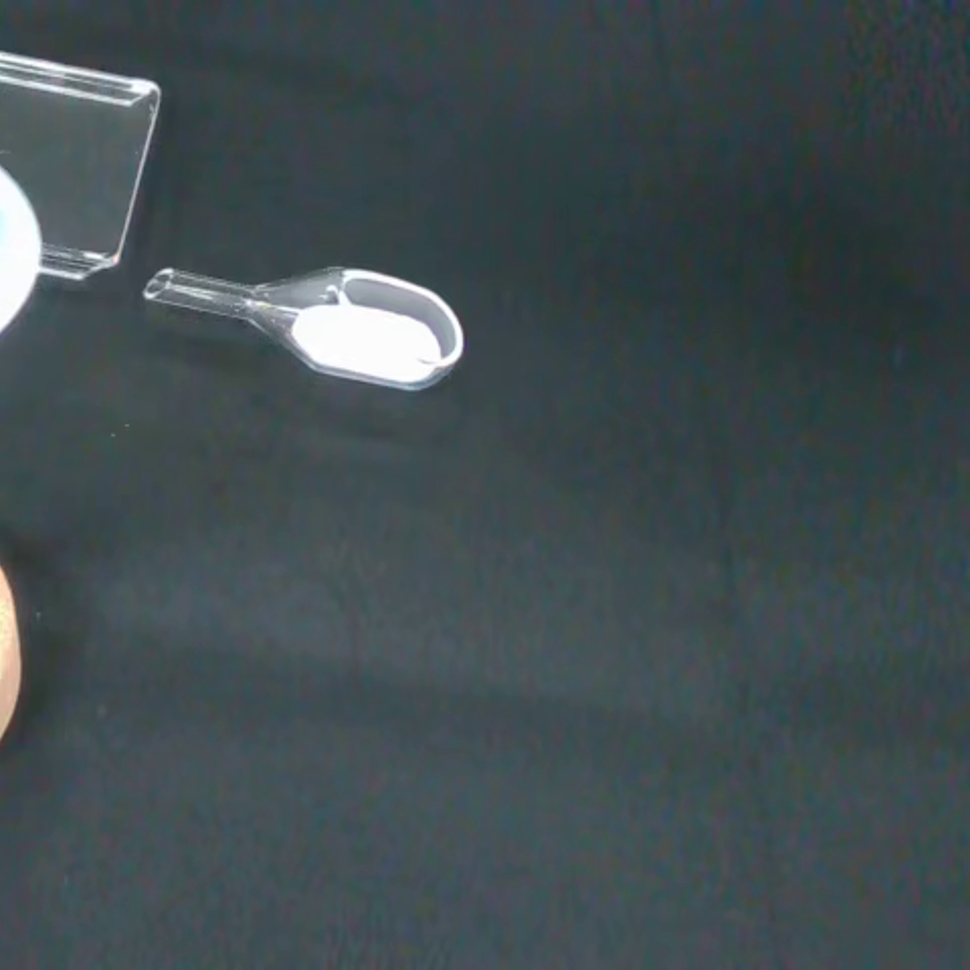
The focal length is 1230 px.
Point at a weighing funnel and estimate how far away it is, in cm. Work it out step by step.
Position in the image: (352, 328)
Endpoints: (147, 283), (462, 346)
Size in the image = sqrt((462 - 147)**2 + (346 - 283)**2) = 321 px
Real size ~ 11.0 cm
Depth = focal length * real size / size in the image = 1230 * 11.0 / 321 = 42.1 cm
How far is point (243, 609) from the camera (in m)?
0.362
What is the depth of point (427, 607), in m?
0.371
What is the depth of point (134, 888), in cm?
31.5
